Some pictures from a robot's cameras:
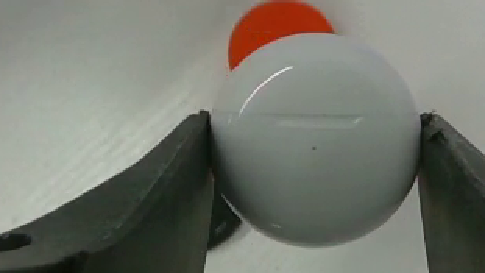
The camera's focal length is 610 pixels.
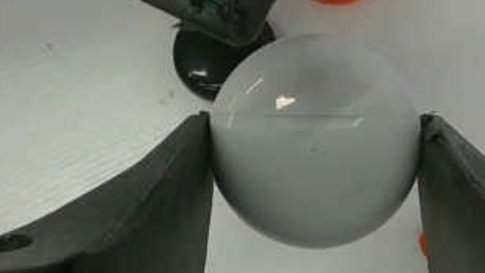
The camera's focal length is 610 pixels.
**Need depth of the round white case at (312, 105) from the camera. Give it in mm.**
129 mm.

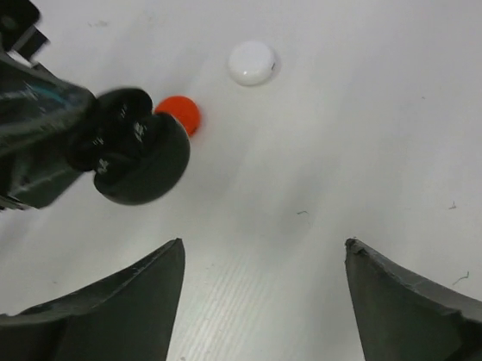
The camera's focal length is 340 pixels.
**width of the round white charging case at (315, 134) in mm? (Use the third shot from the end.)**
45 mm.

